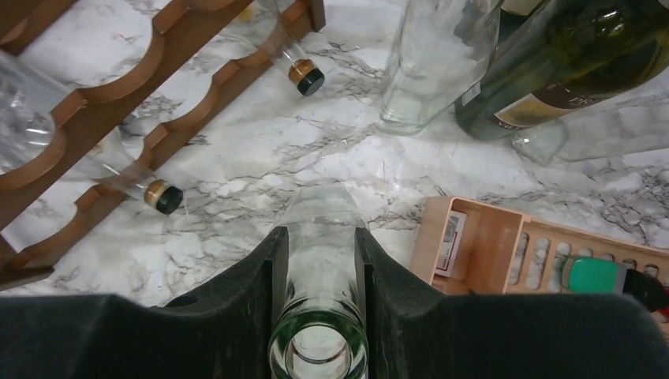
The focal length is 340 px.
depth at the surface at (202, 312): 6 centimeters.
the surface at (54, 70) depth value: 39 centimeters.
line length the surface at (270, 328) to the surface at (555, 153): 38 centimeters.
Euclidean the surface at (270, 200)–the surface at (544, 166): 31 centimeters.
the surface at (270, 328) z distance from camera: 11 centimeters.
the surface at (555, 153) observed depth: 37 centimeters.
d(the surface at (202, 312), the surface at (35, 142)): 46 centimeters.
